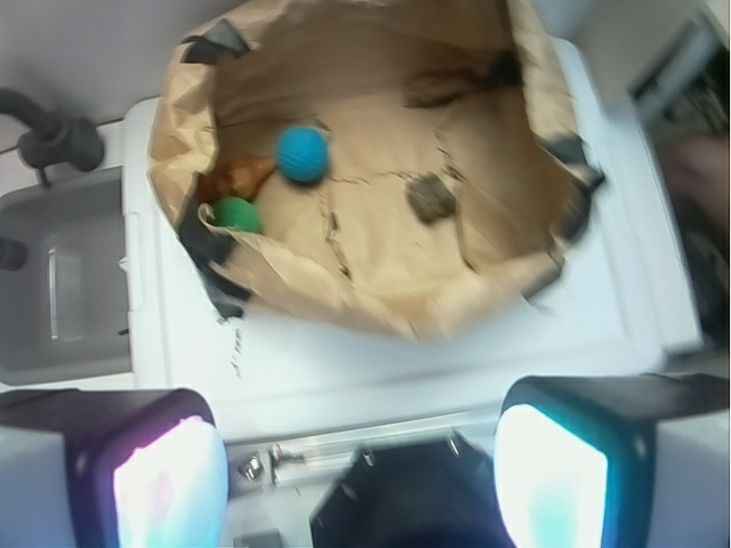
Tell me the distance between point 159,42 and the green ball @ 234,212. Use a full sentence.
Going straight from point 159,42 to the green ball @ 234,212 covers 5.8 inches.
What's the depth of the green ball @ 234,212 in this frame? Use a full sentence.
The estimated depth of the green ball @ 234,212 from the camera is 10.7 inches.
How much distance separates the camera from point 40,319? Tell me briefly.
The distance between the lens and point 40,319 is 13.0 inches.
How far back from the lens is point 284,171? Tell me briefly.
Point 284,171 sits 11.1 inches from the camera.
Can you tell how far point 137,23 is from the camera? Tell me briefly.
The depth at point 137,23 is 10.0 inches.
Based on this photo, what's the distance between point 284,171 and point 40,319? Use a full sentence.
Taking depth into account, point 284,171 and point 40,319 are 10.6 inches apart.
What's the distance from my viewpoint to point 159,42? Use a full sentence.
The estimated depth of point 159,42 from the camera is 10.7 inches.
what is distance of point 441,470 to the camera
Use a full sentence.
In this image, the depth of point 441,470 is roughly 9.7 inches.
